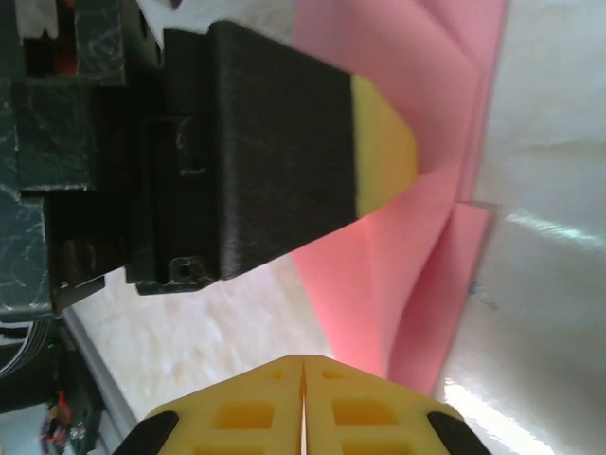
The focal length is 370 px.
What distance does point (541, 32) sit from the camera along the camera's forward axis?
105 mm

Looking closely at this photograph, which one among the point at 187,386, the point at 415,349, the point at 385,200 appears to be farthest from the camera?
the point at 187,386

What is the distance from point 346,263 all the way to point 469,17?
9.4cm

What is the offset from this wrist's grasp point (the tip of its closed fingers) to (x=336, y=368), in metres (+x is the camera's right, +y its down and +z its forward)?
(0.007, -0.006, -0.012)

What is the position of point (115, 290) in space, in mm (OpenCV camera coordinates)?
(-150, 47, 296)

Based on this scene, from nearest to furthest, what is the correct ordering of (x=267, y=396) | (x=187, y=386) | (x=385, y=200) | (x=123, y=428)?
(x=267, y=396)
(x=385, y=200)
(x=187, y=386)
(x=123, y=428)

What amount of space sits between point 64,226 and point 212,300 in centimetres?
14.9

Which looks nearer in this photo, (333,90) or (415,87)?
(333,90)

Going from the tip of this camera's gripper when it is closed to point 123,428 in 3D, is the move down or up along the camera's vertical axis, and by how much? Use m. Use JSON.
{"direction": "down", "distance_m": 0.115}

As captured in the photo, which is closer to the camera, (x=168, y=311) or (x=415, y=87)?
(x=415, y=87)

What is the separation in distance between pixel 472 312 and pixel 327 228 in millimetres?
60

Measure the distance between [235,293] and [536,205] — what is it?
14.1cm

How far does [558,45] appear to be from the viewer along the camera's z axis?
0.10 metres

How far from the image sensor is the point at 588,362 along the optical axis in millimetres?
95

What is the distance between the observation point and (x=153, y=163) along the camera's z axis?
0.08 meters

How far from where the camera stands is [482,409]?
11.1 centimetres

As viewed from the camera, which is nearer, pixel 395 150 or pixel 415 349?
pixel 395 150

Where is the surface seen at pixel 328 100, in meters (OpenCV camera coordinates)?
(0.006, -0.030, 0.085)

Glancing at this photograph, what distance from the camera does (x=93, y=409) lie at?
0.30 metres

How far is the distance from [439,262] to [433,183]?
26 millimetres

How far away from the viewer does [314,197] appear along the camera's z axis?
8.5 centimetres

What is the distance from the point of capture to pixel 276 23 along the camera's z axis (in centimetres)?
17.9

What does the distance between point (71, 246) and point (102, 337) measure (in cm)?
29.3

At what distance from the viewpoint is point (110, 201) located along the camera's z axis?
7.9 cm

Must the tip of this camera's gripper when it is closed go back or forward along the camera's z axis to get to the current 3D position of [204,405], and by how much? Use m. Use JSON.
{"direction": "back", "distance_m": 0.028}

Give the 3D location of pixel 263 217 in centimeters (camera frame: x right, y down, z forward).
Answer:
(-0.9, -0.3, 8.1)

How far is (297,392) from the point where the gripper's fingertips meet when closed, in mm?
24
